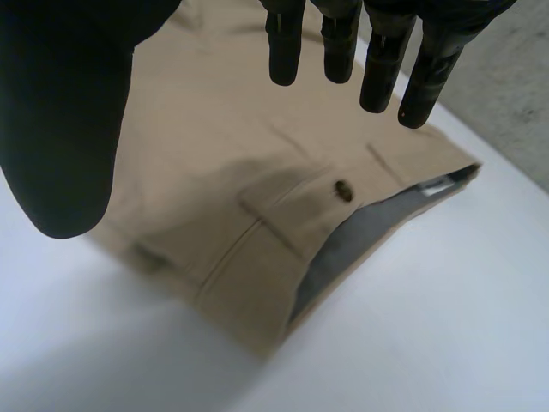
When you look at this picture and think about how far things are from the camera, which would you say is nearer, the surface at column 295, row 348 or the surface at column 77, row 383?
surface at column 77, row 383

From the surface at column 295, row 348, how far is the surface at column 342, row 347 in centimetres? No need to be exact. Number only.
4

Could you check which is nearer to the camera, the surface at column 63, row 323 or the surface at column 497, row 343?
surface at column 63, row 323

